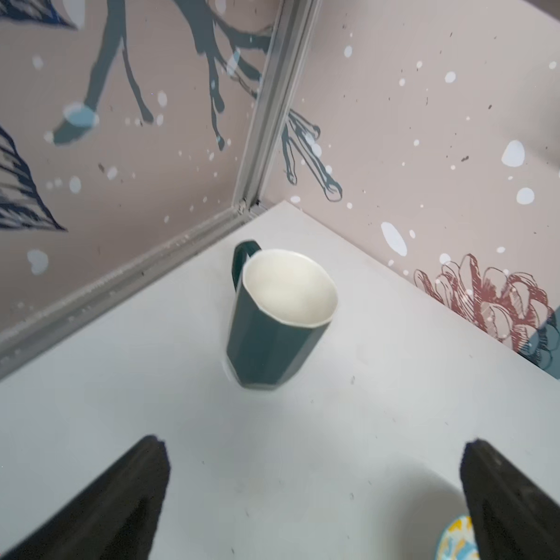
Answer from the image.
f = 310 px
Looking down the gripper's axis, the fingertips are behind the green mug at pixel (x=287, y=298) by 7.4 inches.
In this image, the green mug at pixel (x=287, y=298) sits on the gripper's left.
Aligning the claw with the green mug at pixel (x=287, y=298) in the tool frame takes 1.1 inches left and 2.5 inches down.
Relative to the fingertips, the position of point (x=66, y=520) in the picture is lower.
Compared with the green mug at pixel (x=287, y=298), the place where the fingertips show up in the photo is lower.
